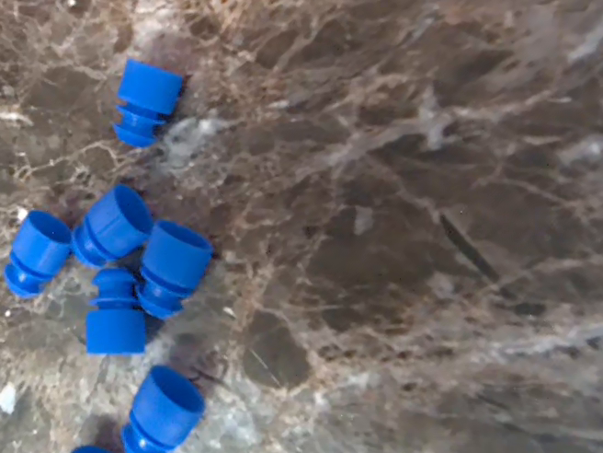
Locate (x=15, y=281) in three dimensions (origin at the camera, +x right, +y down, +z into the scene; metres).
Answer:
(-0.077, 0.016, 0.160)

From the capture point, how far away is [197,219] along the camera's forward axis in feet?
0.546

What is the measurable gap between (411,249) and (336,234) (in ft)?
0.053

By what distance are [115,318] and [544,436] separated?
94 millimetres

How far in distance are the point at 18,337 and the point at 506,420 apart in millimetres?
121

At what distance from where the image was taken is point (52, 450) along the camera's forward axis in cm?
17.0

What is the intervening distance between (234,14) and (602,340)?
104 millimetres

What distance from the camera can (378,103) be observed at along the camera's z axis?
6.38 inches

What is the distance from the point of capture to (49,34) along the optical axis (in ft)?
0.561

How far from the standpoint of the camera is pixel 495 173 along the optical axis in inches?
6.29

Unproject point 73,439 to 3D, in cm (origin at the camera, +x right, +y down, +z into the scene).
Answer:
(-6.3, 5.6, 17.0)

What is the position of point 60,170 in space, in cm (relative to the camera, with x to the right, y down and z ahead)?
(-6.9, -1.4, 17.1)

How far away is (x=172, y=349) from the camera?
0.167m

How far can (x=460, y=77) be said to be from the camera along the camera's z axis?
0.160 meters

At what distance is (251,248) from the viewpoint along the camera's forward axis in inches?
6.50

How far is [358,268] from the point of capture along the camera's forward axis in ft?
0.534

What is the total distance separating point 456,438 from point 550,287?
0.036 metres

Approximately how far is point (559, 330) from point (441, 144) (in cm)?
4.2
